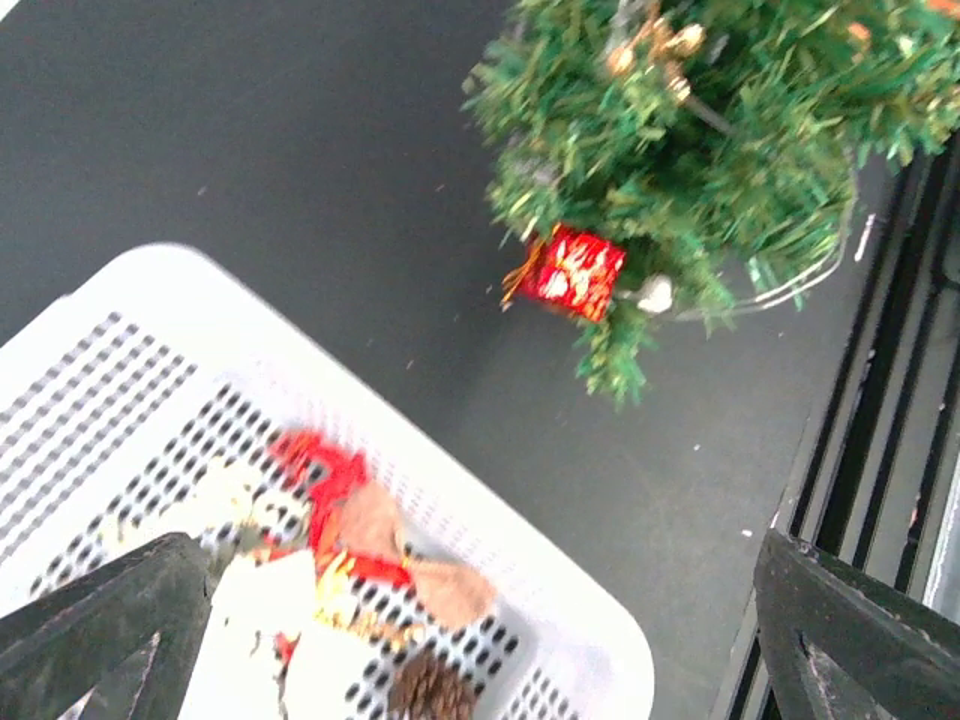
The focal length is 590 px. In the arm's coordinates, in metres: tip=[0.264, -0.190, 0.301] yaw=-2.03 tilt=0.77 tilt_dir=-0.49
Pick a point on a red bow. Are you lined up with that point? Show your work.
Red bow: at (338, 488)
Spot straight below the gripper: (479, 561)
Error right in the picture: about -0.084 m
Error up in the picture: about 0.041 m
Picture right, in the arm's axes = (cos(yaw), sin(yaw)) = (cos(-2.03), sin(-2.03)) = (-0.443, -0.896)
Picture up, in the arm's axes = (-sin(yaw), cos(yaw)) = (0.896, -0.443)
Move = error right * picture right + error up * picture up = -0.084 * (-0.443, -0.896) + 0.041 * (0.896, -0.443) = (0.074, 0.057) m
Target = tip + move = (0.264, -0.190) + (0.074, 0.057) = (0.338, -0.133) m
Length of the move = sqrt(0.074^2 + 0.057^2) = 0.093 m
Lined up (within 0.02 m)? 0.093 >= 0.02, so no
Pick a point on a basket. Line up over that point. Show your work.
Basket: at (578, 608)
Spot straight below the gripper: (479, 561)
Error right in the picture: about 0.046 m
Error up in the picture: about -0.021 m
Picture right, in the arm's axes = (cos(yaw), sin(yaw)) = (cos(-2.03), sin(-2.03)) = (-0.443, -0.896)
Picture up, in the arm's axes = (-sin(yaw), cos(yaw)) = (0.896, -0.443)
Move = error right * picture right + error up * picture up = 0.046 * (-0.443, -0.896) + (-0.021) * (0.896, -0.443) = (-0.039, -0.032) m
Target = tip + move = (0.264, -0.190) + (-0.039, -0.032) = (0.225, -0.222) m
Length of the move = sqrt((-0.039)^2 + (-0.032)^2) = 0.050 m
Lined up before the move (within 0.02 m)? 0.050 >= 0.02, so no
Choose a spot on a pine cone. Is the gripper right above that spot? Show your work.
Pine cone: at (428, 687)
Spot straight below the gripper: (479, 561)
Error right in the picture: about -0.027 m
Error up in the picture: about -0.067 m
Picture right, in the arm's axes = (cos(yaw), sin(yaw)) = (cos(-2.03), sin(-2.03)) = (-0.443, -0.896)
Picture up, in the arm's axes = (-sin(yaw), cos(yaw)) = (0.896, -0.443)
Move = error right * picture right + error up * picture up = -0.027 * (-0.443, -0.896) + (-0.067) * (0.896, -0.443) = (-0.048, 0.054) m
Target = tip + move = (0.264, -0.190) + (-0.048, 0.054) = (0.216, -0.136) m
Length of the move = sqrt((-0.048)^2 + 0.054^2) = 0.072 m
Lined up (within 0.02 m)? 0.072 >= 0.02, so no
